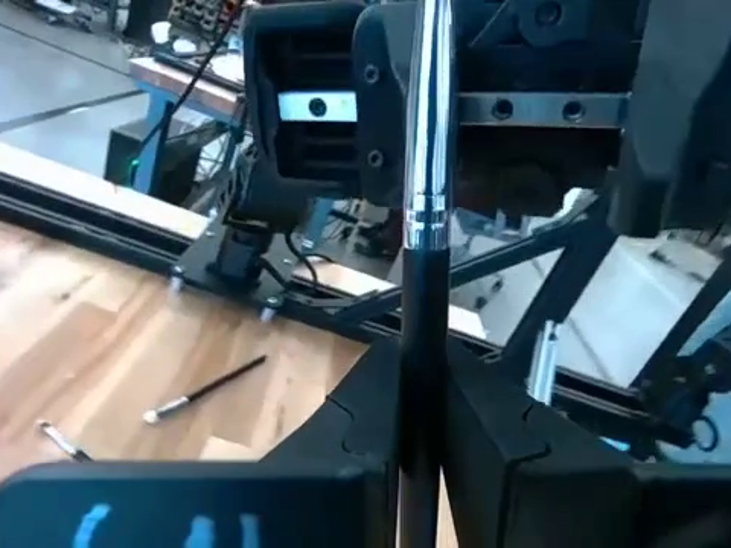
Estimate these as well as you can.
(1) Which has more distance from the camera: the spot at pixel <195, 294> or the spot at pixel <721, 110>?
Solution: the spot at pixel <195, 294>
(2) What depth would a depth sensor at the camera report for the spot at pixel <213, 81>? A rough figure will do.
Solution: 155 centimetres
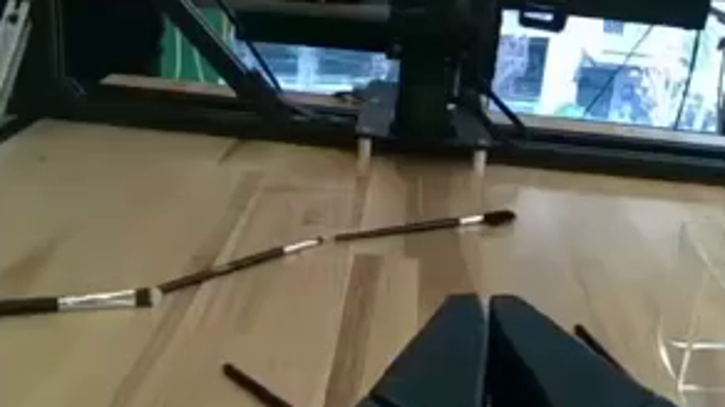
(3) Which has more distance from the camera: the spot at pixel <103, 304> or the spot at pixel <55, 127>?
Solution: the spot at pixel <55, 127>
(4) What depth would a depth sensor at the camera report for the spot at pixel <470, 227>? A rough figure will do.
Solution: 61 centimetres
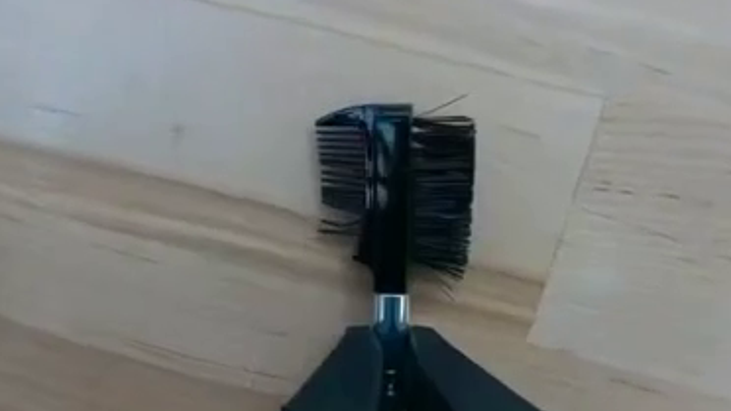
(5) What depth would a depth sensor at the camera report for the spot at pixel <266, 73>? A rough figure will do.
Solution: 9 centimetres
